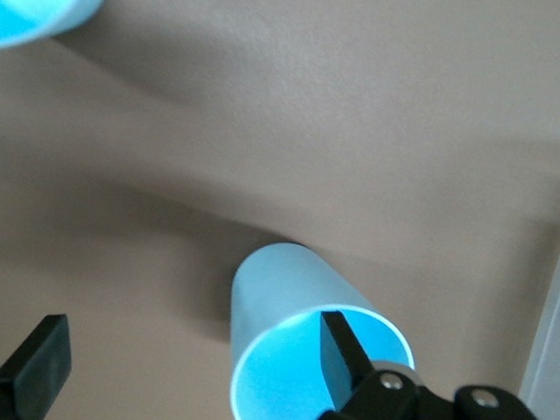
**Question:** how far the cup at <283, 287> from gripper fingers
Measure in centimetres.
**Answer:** 4.5 centimetres

